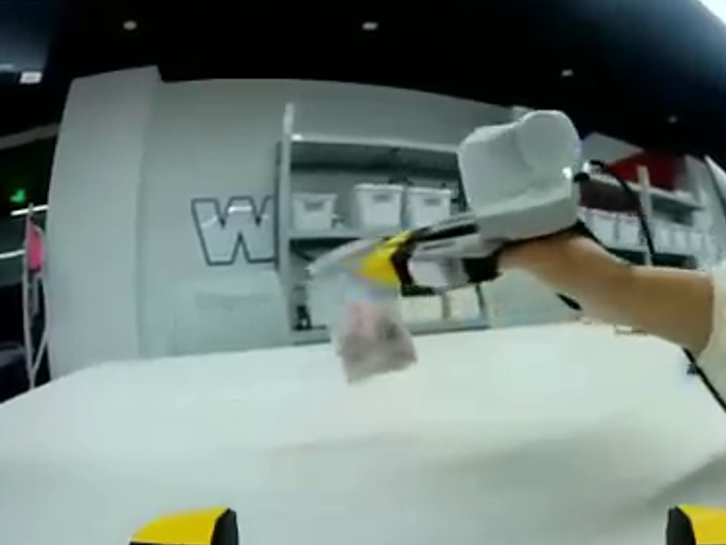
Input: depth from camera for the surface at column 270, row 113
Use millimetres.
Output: The surface at column 270, row 113 sits about 2966 millimetres away.
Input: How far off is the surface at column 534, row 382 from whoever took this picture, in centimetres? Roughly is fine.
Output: The surface at column 534, row 382 sits about 54 centimetres away.
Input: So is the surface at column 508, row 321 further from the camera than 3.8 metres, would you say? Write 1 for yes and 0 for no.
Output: 0
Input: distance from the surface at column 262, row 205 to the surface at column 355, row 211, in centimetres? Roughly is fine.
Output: ~80 centimetres
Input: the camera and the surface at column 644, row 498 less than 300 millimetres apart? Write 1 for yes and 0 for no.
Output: 1
